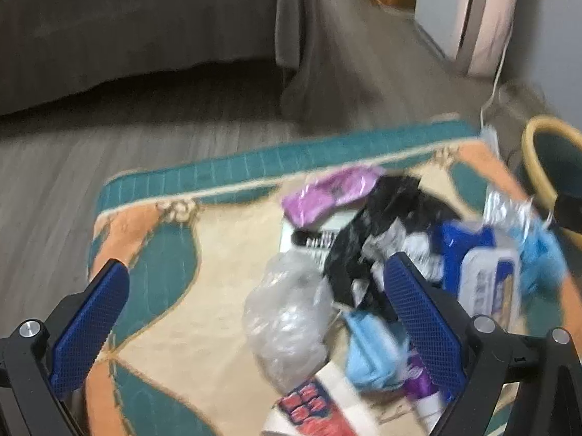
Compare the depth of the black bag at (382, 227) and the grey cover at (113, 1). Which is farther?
the grey cover
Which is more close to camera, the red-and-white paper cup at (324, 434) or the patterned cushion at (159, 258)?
the red-and-white paper cup
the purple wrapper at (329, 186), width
approx. 3 centimeters
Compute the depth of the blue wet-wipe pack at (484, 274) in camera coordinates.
approx. 18 centimeters
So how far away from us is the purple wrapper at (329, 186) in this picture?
approx. 30 centimeters
